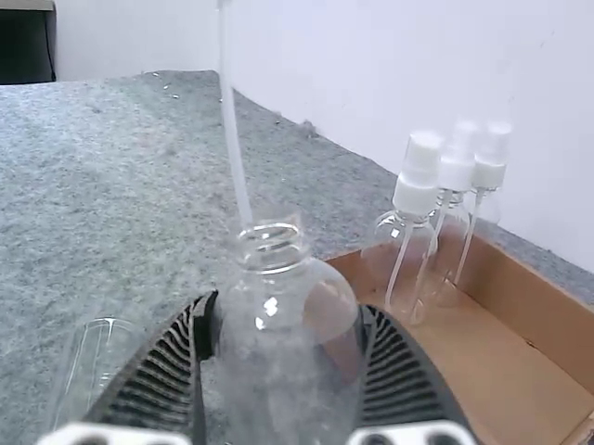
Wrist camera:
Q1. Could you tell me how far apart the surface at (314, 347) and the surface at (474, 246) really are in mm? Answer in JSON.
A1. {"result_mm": 267}

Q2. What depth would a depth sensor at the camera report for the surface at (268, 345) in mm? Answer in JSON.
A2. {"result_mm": 109}

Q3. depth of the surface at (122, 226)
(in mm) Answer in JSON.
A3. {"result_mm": 350}

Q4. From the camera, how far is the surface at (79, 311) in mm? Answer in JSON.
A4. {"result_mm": 272}

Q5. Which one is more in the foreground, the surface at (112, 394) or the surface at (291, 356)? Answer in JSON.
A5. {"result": "surface at (112, 394)"}

